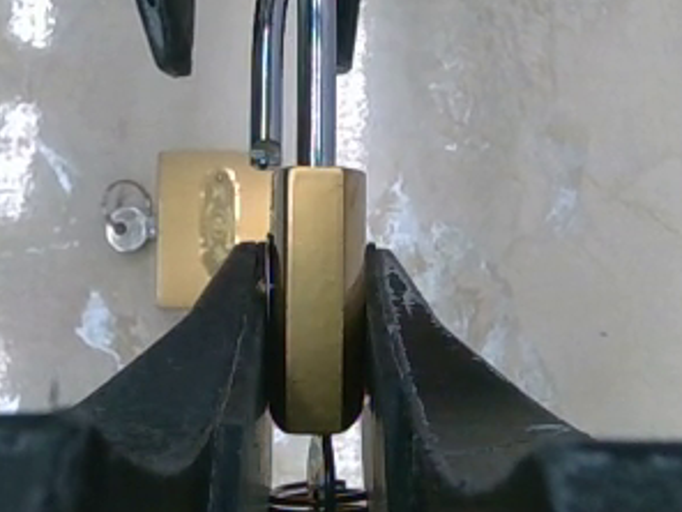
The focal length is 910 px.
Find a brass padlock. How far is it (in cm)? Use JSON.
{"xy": [319, 199], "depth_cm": 11.0}
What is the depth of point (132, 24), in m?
0.417
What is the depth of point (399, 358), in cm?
9.5
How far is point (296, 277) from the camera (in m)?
0.109
